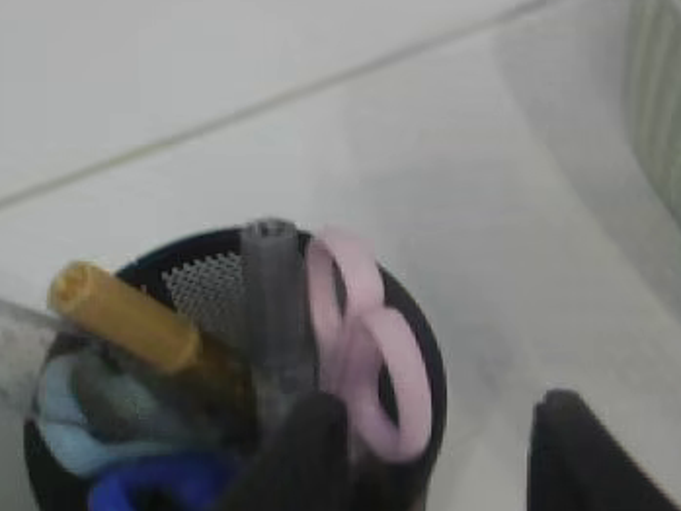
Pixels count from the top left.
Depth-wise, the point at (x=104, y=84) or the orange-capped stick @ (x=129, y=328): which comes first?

the orange-capped stick @ (x=129, y=328)

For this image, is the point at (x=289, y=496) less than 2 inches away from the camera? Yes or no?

no

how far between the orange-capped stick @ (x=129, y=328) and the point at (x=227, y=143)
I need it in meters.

0.172 meters

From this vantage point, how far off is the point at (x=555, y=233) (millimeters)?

336 millimeters

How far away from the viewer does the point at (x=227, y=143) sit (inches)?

14.2 inches

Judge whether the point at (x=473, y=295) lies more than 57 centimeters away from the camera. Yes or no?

no

